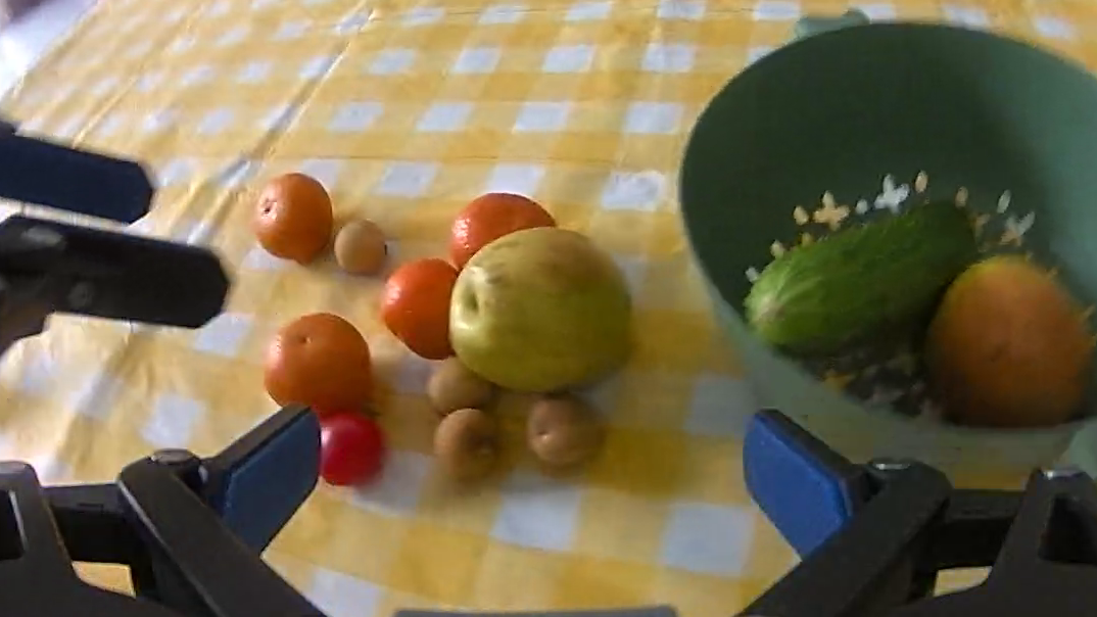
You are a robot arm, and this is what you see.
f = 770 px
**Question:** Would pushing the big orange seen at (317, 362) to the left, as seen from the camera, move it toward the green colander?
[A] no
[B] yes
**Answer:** A

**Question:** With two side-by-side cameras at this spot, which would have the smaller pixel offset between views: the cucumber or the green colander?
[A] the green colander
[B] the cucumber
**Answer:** A

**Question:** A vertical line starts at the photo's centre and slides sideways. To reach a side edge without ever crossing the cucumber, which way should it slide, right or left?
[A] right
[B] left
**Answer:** B

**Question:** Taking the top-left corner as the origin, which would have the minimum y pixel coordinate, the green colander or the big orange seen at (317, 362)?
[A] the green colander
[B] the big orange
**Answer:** A

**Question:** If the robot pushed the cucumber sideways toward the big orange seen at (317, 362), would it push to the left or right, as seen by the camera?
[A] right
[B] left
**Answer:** B

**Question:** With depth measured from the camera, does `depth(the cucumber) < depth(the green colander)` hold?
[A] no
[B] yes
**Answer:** B

